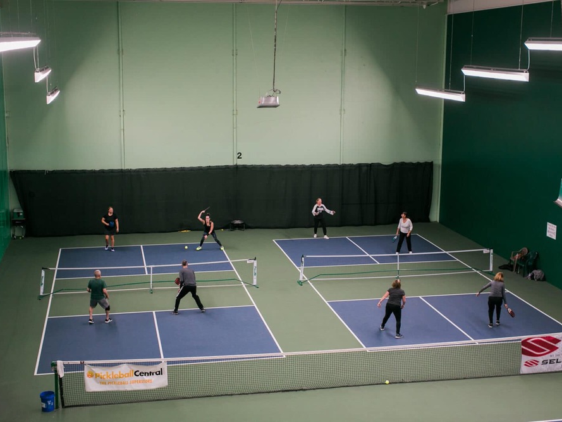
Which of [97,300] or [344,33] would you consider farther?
[344,33]

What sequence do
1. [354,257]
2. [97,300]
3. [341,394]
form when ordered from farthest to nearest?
[354,257] > [97,300] > [341,394]

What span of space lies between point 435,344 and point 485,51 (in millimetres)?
12304

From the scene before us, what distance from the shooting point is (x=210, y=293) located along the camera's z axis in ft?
63.2

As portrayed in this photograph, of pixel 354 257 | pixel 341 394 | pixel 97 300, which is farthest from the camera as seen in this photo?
pixel 354 257

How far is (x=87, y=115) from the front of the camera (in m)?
25.0

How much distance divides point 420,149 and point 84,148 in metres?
12.2

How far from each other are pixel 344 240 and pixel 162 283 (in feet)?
24.7

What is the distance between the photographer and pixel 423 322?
56.9 feet

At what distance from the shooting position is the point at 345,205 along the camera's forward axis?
27218 mm

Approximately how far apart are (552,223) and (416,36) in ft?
31.7

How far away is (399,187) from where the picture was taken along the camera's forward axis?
90.2 feet

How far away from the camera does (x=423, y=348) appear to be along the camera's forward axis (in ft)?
47.0

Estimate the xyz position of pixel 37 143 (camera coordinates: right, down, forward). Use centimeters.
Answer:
(-820, -228, 2473)

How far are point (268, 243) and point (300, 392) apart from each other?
1131 centimetres

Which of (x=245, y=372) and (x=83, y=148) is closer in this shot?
(x=245, y=372)

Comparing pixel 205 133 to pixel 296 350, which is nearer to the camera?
pixel 296 350

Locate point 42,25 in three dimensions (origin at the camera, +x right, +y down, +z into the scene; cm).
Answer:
(-778, -603, 2390)

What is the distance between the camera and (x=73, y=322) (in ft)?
56.2

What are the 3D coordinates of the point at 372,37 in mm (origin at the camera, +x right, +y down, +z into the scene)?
(3318, -6291, 26393)

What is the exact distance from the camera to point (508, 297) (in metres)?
19.2

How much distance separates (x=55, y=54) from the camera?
24.3 m

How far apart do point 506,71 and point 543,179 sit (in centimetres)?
471
